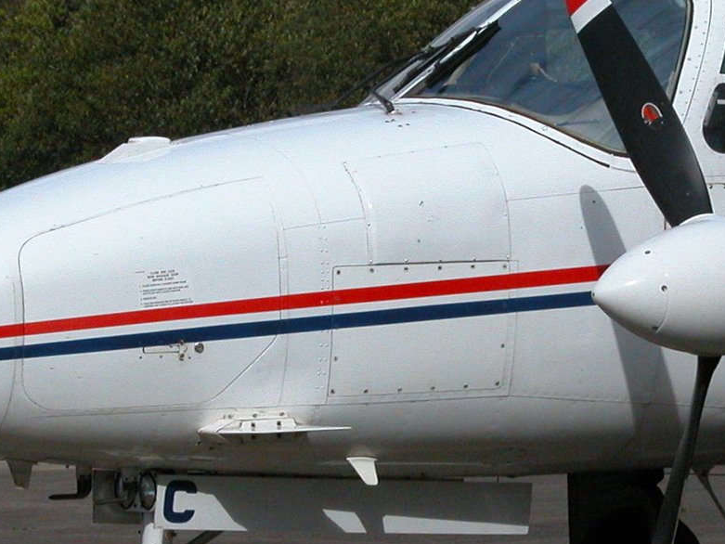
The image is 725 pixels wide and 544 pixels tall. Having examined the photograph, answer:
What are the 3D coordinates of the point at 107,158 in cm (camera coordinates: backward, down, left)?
(-1753, -45, 102)

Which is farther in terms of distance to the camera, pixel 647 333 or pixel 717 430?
pixel 717 430

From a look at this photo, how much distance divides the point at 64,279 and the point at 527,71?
297cm

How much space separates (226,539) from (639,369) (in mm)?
14164

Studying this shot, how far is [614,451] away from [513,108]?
4.89 ft

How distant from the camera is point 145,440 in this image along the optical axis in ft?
53.2

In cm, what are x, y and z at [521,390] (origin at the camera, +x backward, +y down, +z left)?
(-1716, 46, -62)

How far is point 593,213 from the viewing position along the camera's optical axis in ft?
56.7

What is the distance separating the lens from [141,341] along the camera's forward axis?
15969mm

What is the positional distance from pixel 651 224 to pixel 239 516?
2.08 metres

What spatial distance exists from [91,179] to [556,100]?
215 cm

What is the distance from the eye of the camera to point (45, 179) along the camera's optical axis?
1769 centimetres

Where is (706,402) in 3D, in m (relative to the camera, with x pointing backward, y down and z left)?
(-17.88, 0.53, -1.41)

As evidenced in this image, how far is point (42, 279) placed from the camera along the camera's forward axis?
51.8 ft

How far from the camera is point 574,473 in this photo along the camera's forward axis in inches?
764

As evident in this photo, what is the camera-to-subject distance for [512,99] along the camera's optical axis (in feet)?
58.6

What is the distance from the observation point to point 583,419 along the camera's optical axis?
17544mm

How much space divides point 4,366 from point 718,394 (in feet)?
11.7

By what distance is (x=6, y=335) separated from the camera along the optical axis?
15652 millimetres
